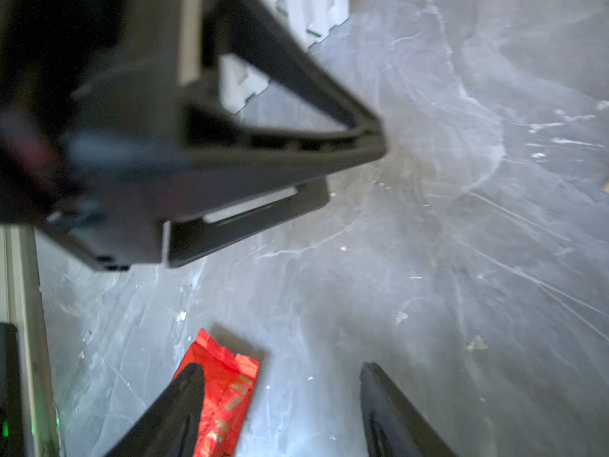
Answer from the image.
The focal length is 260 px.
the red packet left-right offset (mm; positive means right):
-34
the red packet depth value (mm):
178
